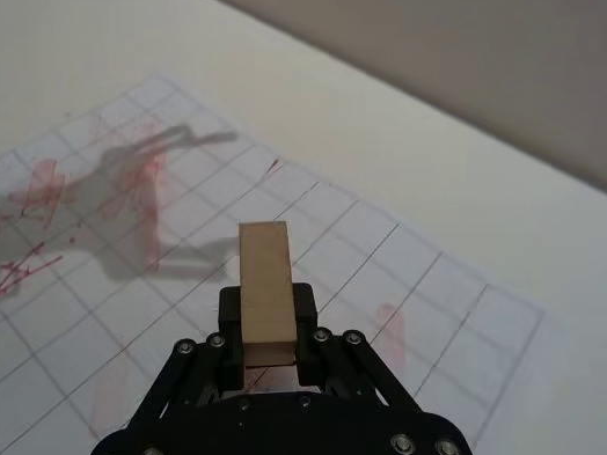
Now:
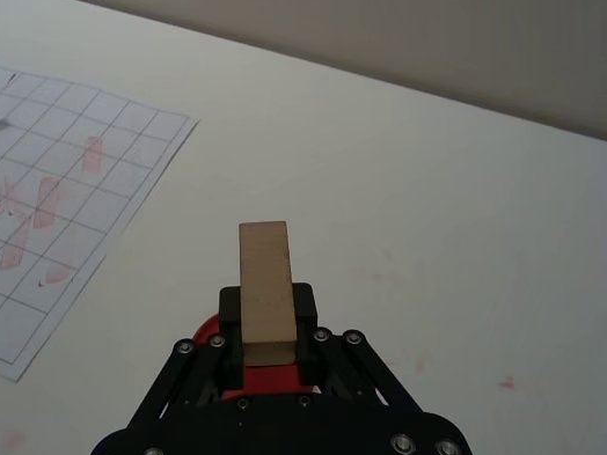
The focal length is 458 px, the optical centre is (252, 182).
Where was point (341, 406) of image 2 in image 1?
on the gripper
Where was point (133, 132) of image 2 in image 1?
[449, 314]
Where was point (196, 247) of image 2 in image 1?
out of view
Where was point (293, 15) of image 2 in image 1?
out of view
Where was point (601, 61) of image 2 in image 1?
out of view
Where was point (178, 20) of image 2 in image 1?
[506, 131]
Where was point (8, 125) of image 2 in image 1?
hidden
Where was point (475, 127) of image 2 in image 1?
out of view
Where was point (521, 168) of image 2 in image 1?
out of view
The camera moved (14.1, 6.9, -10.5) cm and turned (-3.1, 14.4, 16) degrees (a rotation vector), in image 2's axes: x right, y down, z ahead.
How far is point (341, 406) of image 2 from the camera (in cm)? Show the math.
In image 1: it moves with the camera, so can't triangulate
Depth ≈ 10.8 cm
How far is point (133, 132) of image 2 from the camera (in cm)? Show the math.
In image 1: (449, 314)
Lens distortion: small
Corrected for the turn = (449, 314) rotated by (3.1, -14.4, -16) degrees = (346, 240)
Parallax in x = 346 - 133 = 213 px
Pixels from centre = 346 - 252 = 94 px
Depth = (focal length × move right - pixels from centre × move ahead) / parallax = (458 × 14.1 - 94 × (-10.5)) / 213 = (6457.8 - (-987)) / 213 = 7444.8 / 213 = 35.0 cm
